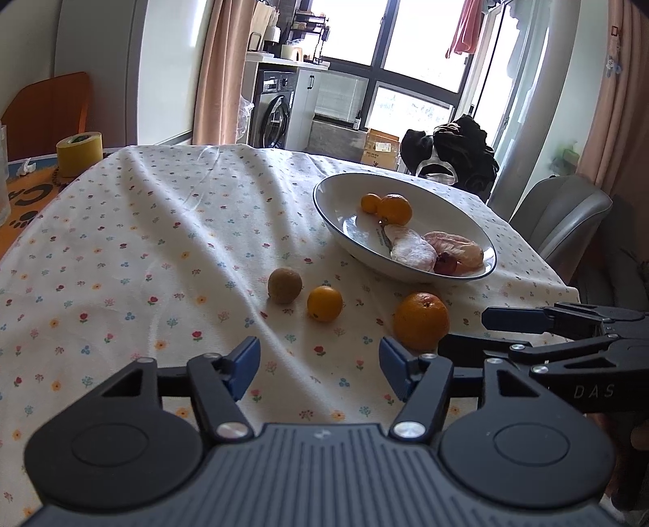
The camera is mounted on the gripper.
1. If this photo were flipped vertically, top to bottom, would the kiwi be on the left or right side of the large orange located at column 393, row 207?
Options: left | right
left
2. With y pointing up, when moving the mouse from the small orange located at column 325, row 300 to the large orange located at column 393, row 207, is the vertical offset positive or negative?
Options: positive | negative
positive
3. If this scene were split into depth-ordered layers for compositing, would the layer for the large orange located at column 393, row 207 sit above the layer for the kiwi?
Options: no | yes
no
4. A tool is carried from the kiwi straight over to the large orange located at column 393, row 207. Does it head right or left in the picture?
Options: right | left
right
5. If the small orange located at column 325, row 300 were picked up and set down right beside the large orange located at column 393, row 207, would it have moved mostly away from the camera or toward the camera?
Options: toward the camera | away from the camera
away from the camera
